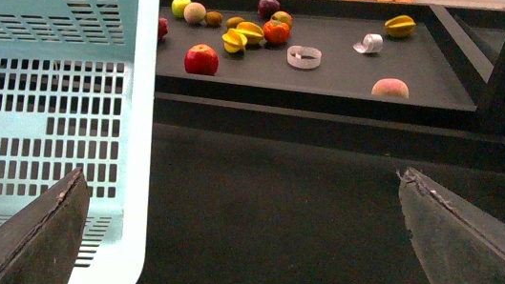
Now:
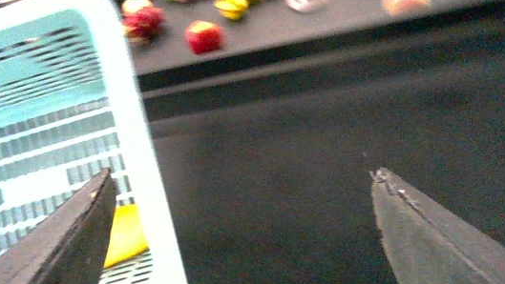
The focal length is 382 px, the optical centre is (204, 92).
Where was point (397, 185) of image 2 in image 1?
on the gripper
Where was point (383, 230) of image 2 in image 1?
on the gripper
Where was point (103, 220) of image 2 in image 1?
on the gripper
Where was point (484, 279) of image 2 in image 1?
on the gripper
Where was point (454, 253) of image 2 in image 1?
on the gripper
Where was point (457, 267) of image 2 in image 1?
on the gripper
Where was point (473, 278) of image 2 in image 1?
on the gripper
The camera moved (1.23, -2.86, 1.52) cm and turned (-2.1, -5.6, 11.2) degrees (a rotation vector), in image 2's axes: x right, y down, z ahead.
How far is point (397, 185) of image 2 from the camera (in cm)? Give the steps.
Match in image 1: it moves with the camera, so can't triangulate
Estimated depth ≈ 8.8 cm
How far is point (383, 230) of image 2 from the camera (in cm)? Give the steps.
Match in image 1: it moves with the camera, so can't triangulate
Estimated depth ≈ 9.3 cm
